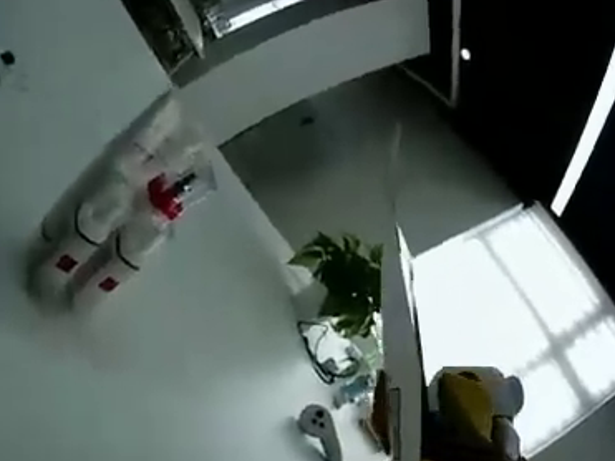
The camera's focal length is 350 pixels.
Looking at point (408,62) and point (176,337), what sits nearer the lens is point (176,337).
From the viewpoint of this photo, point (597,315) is six feet away.
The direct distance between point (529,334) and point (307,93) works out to nine feet.
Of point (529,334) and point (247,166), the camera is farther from point (247,166).
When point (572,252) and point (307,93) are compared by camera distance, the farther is point (307,93).
